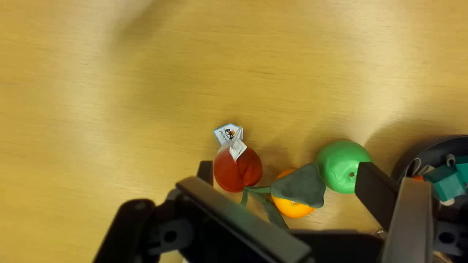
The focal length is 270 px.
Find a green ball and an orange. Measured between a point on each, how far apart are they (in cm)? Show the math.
Green ball: at (340, 157), depth ~ 37.8 cm
Orange: at (291, 208), depth ~ 41.2 cm
Offset across the image ~ 10.3 cm
Depth offset = 41.2 - 37.8 = 3.4 cm
Straight-line distance = sqrt(offset across the image**2 + depth offset**2) = sqrt(10.3**2 + 3.4**2) = 10.8 cm
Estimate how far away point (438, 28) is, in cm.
37.9
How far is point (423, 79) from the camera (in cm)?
39.7
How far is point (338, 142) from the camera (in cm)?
40.5
